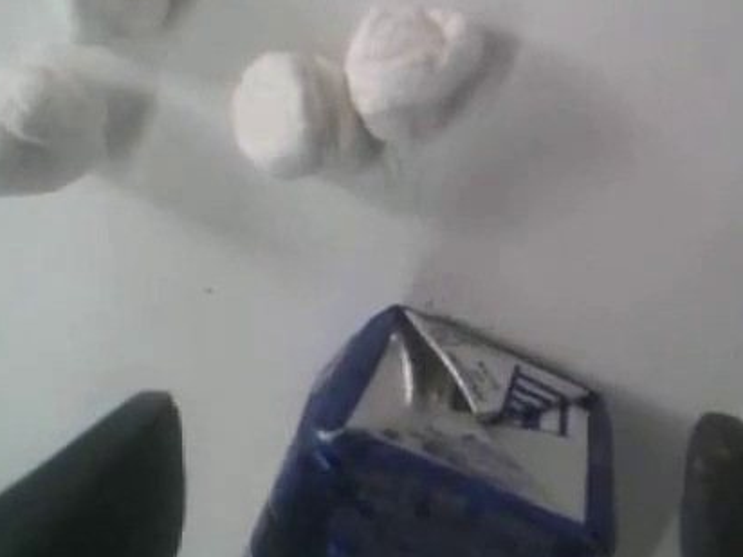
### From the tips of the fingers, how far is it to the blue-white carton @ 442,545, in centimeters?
The gap is 1.0 cm.

